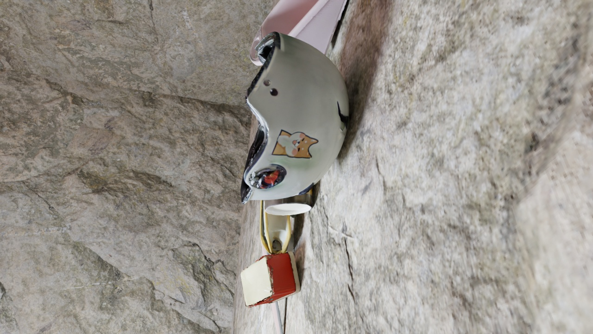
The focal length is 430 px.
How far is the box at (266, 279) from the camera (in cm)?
89.8
